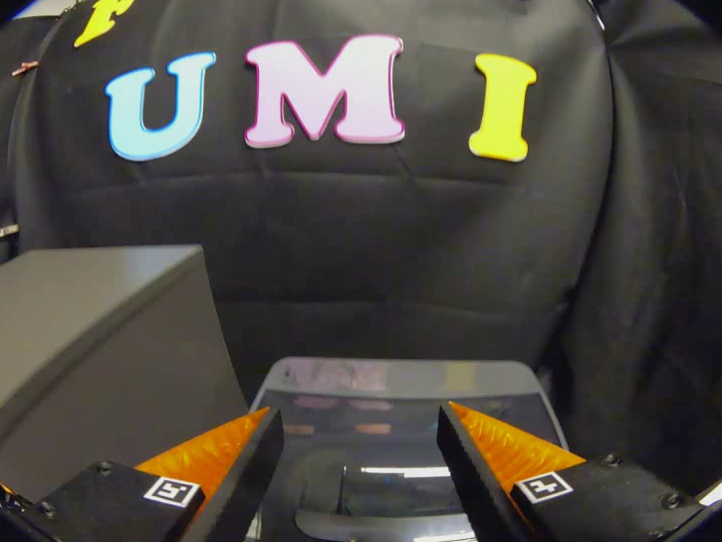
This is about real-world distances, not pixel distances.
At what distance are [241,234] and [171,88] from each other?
48.9cm

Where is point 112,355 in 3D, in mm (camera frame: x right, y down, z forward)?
(-188, 70, 185)

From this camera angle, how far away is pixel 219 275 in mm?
768

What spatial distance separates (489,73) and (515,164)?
0.885 ft

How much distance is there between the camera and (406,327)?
0.824 m

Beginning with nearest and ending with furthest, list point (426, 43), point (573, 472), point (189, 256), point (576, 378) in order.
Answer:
1. point (573, 472)
2. point (189, 256)
3. point (426, 43)
4. point (576, 378)

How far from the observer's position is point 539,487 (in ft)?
0.198

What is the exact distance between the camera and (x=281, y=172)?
0.683 m

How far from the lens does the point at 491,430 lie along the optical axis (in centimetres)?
11.3

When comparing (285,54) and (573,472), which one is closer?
(573,472)

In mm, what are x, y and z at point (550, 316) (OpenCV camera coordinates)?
(546, 145, 822)

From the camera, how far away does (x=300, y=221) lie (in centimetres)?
72.4

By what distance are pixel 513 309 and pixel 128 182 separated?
3.615ft

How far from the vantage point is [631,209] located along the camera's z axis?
1.976ft

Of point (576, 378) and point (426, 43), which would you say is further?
point (576, 378)

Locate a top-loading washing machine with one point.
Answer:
(403, 390)

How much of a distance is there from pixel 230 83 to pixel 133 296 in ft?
2.165

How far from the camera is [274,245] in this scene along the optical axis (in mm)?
743
